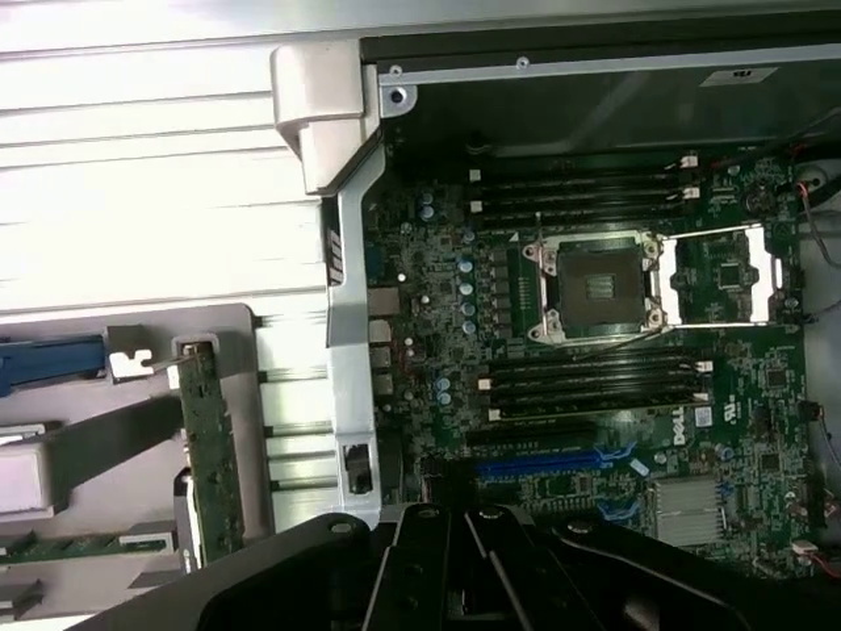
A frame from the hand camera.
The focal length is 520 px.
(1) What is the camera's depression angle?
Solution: About 89 deg.
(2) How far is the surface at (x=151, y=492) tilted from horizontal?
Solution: About 3 deg.
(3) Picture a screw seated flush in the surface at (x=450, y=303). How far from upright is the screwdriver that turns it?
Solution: About 2 deg.
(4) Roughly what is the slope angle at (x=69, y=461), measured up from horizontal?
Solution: About 82 deg.
